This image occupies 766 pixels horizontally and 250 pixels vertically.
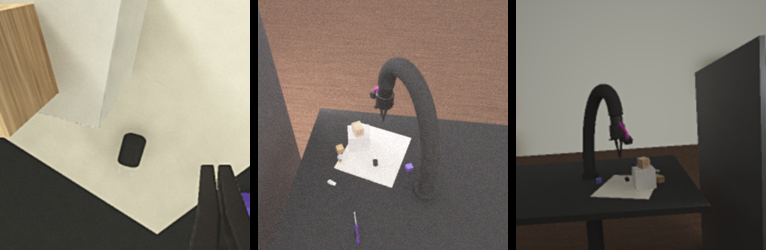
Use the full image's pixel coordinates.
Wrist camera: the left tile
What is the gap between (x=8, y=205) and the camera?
1.216ft

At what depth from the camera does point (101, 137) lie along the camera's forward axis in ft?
0.94

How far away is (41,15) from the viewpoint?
14.3 centimetres

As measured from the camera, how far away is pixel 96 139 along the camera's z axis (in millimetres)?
290

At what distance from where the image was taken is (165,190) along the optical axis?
1.005ft

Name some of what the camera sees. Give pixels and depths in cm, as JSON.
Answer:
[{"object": "box", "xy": [61, 0], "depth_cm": 13.6}, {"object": "charger", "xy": [131, 151], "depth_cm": 26.6}]

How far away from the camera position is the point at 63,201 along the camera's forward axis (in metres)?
0.35

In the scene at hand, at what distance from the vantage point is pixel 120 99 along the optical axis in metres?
0.26
